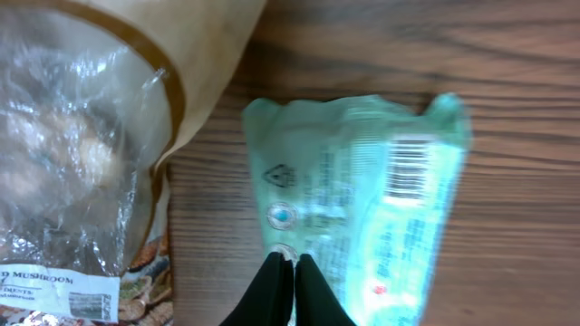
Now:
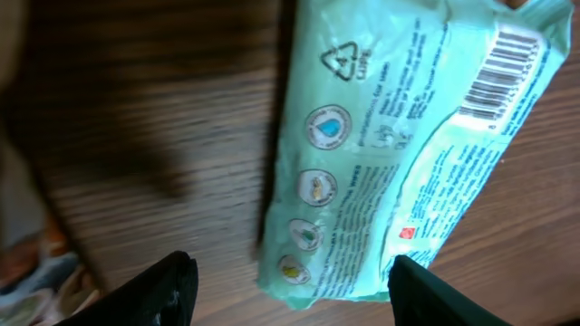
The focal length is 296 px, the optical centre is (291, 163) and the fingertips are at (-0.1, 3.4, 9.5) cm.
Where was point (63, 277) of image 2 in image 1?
[159, 271]
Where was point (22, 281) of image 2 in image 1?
[144, 266]
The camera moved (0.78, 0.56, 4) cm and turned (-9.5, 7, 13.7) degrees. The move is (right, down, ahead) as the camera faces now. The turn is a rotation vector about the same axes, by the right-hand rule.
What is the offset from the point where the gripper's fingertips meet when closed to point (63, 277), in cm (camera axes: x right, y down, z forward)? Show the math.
Match in image 1: (159, 271)
Lens distortion: small
With the camera's turn undone = (159, 271) rotated by (9.5, -7, -13.7) degrees = (146, 255)
Shift in x = 146 − 63 = 83 px
Pixels from centre = 146 − 291 = -145 px
Depth = (focal length × move right − pixels from centre × move ahead) / shift = (296 × 0.78 − (-145) × 4) / 83 = (230.88 − (-580)) / 83 = 810.88 / 83 = 9.8 cm
Right of the camera = (x − centre x) × depth / focal length = (63 − 291) × 9.8 / 296 = -7.5 cm
Down from the camera = (y − centre y) × depth / focal length = (277 − 163) × 9.8 / 296 = 3.8 cm
From the fingertips = (right, down, depth) − fingertips = (-7.5, 3.8, 9.8) − (-0.1, 3.4, 9.5) = (-7.4, 0.4, 0.3) cm
Between the fingers? no
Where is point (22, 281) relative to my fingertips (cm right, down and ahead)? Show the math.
Match in image 1: (144, 266)
Lens distortion: small
With the camera's turn undone = (144, 266) rotated by (9.5, -7, -13.7) degrees = (130, 255)
Shift in x = 130 − 22 = 108 px
Pixels from centre = 130 − 291 = -161 px
Depth = (focal length × move right − pixels from centre × move ahead) / shift = (296 × 0.78 − (-161) × 4) / 108 = (230.88 − (-644)) / 108 = 874.88 / 108 = 8.1 cm
Right of the camera ≈ -7.5 cm
Down from the camera ≈ 3.3 cm
From the fingertips = (right, down, depth) − fingertips = (-7.5, 3.3, 8.1) − (-0.1, 3.4, 9.5) = (-7.4, -0.1, -1.4) cm
Between the fingers? no
